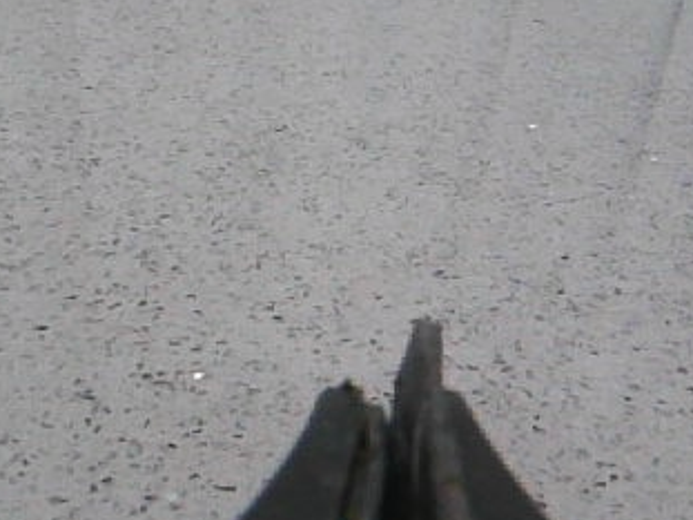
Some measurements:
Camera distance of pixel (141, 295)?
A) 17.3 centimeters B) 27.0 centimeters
B)
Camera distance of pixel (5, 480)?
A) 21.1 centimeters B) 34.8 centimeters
A)
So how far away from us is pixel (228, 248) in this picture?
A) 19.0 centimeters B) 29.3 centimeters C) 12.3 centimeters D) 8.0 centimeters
B)
